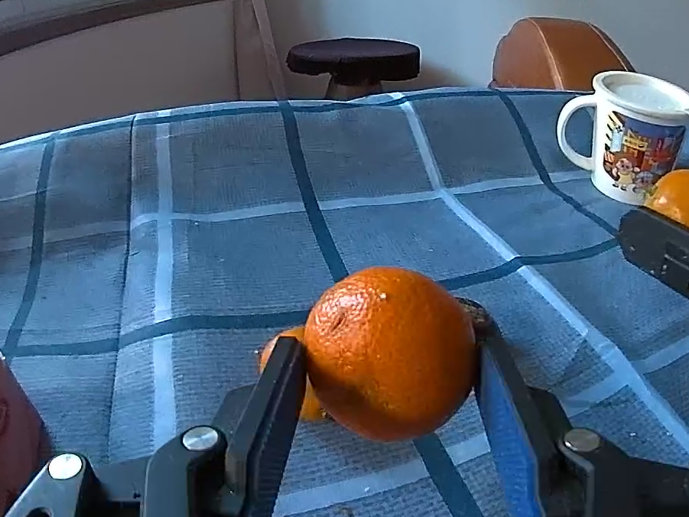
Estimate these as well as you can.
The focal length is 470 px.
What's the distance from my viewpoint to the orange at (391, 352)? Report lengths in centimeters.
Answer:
10.6
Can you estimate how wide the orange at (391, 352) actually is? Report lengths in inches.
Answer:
1.6
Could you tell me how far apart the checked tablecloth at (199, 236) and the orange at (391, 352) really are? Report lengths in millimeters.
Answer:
224
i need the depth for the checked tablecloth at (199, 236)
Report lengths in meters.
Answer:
0.291
